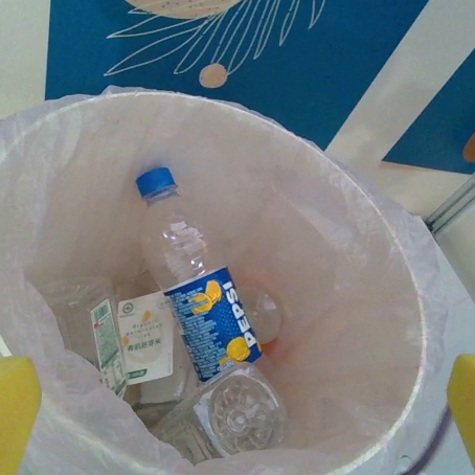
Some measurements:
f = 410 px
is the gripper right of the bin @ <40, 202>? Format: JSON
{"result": true}
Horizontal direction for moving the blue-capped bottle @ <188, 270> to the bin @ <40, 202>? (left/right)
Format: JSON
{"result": "left"}
